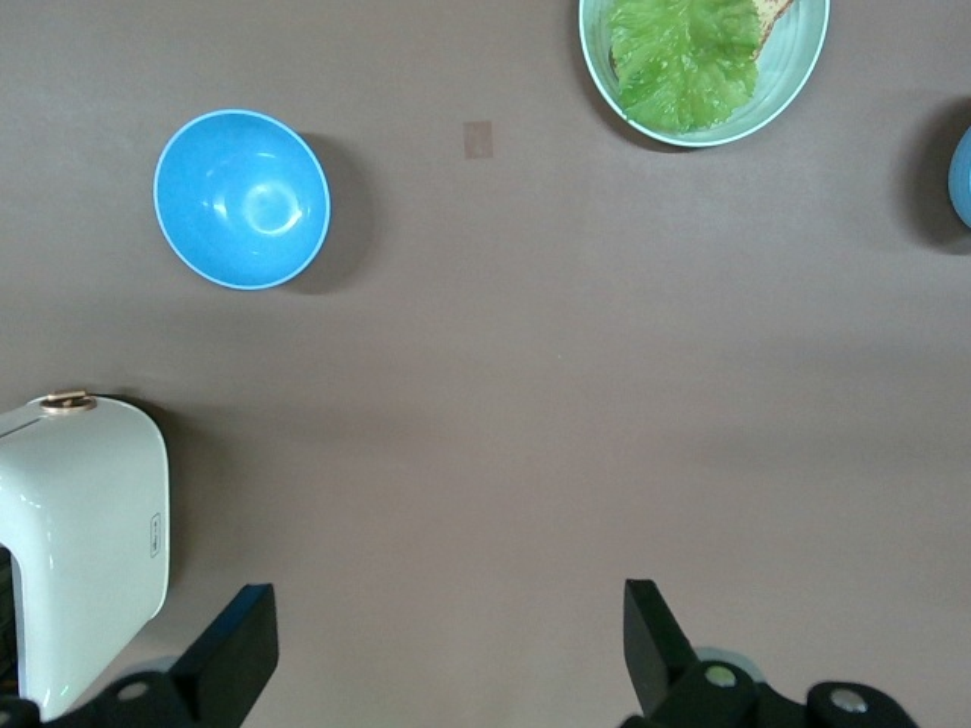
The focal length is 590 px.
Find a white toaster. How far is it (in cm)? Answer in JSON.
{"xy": [82, 455], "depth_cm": 44.2}
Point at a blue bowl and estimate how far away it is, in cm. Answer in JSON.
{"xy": [240, 185], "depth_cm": 48.9}
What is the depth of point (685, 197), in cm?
51.2
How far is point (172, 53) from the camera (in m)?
0.476
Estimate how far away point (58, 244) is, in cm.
50.6
